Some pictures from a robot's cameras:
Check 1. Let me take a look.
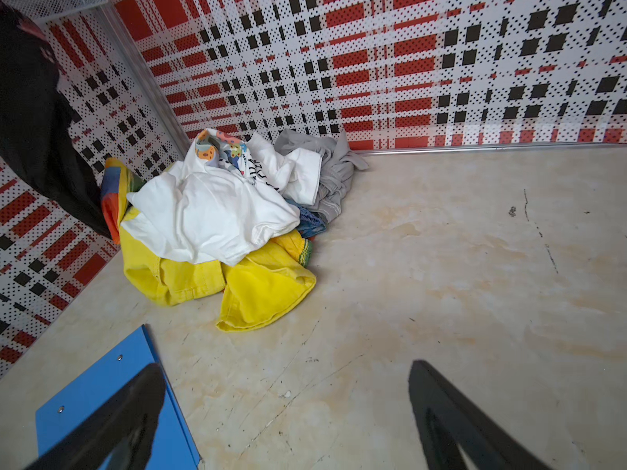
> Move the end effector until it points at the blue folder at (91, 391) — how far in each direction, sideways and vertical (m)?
Left 0.272 m and down 0.266 m.
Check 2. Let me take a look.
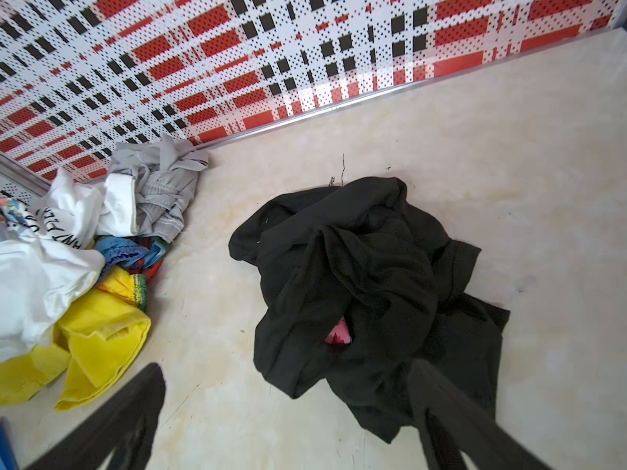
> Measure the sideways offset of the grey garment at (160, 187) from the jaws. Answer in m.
Left 0.200 m.
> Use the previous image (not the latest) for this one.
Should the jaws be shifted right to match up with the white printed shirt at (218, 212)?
Nope.
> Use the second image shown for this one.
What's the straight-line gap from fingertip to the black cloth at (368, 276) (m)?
0.152 m.
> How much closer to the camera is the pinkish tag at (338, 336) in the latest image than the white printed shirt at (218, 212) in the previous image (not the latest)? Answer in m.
0.160 m.
